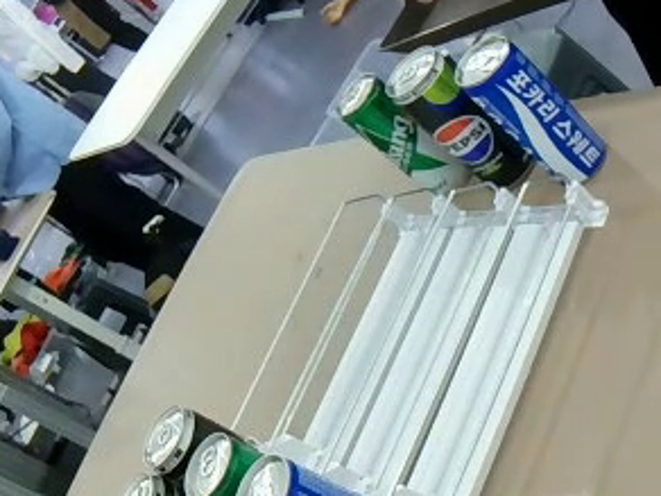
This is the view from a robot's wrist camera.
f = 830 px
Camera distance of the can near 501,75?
0.579 m
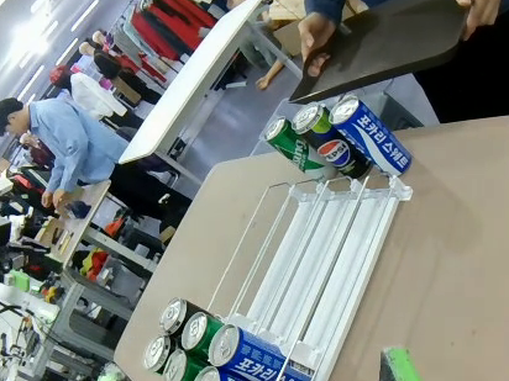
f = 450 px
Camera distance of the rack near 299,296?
0.658 m
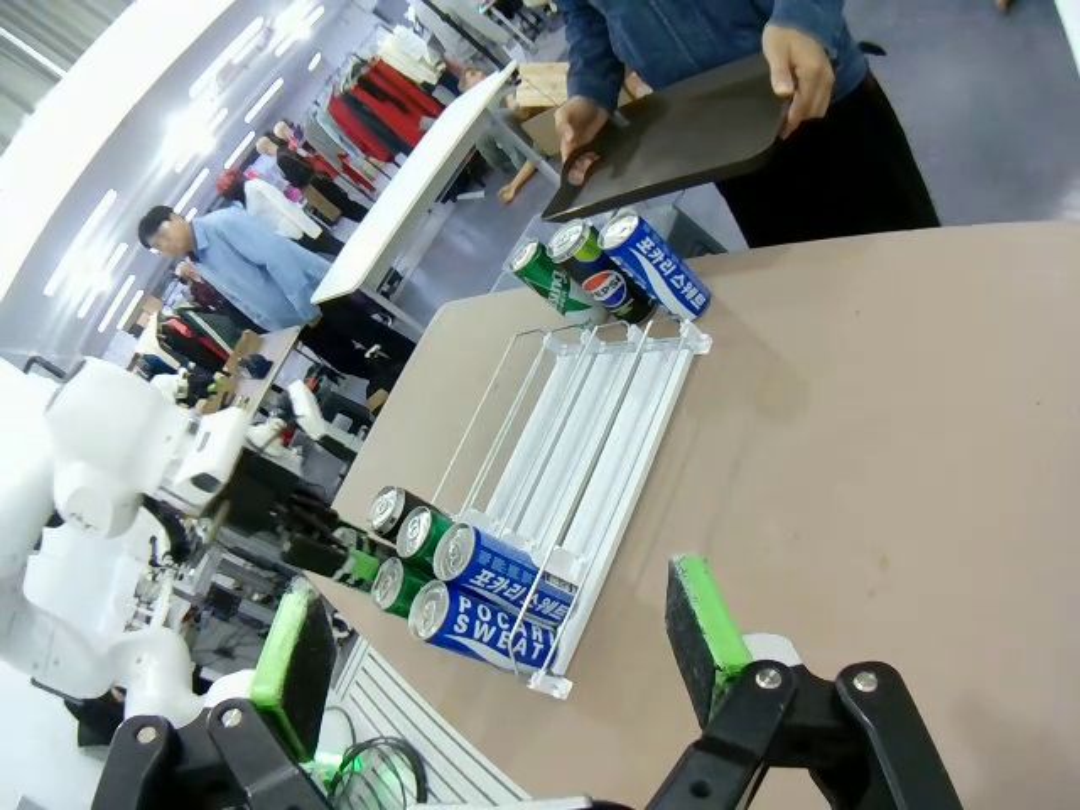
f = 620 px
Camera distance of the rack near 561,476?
0.662 m
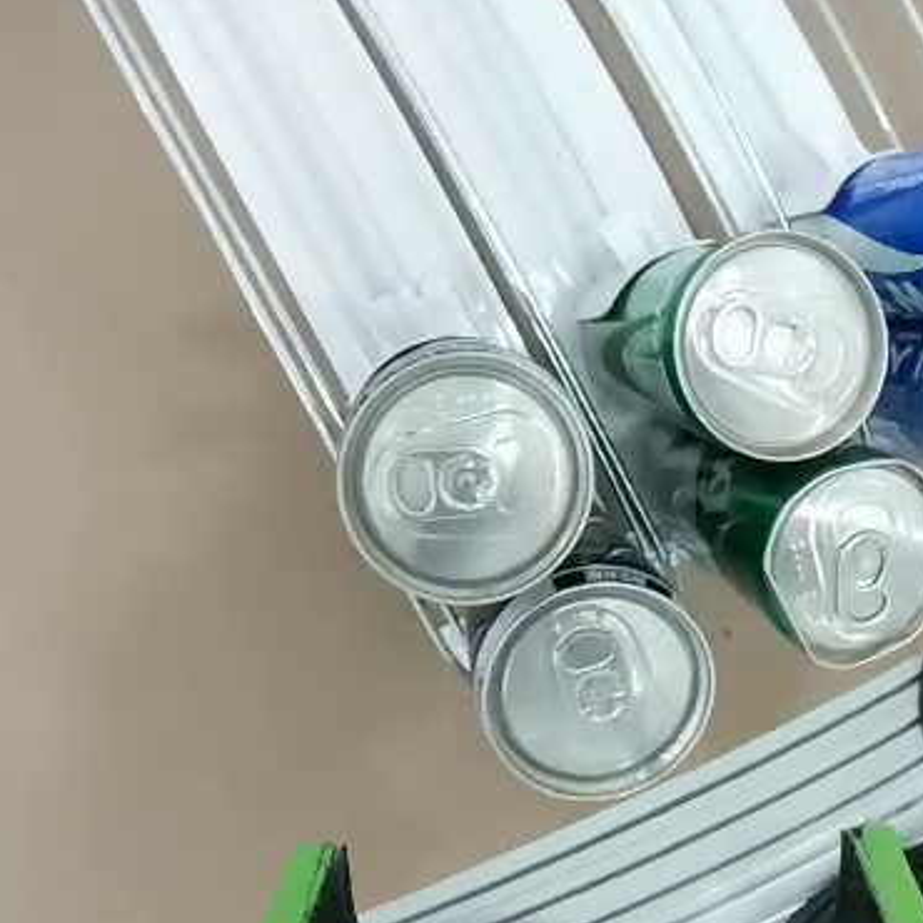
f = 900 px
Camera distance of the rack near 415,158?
0.295 m
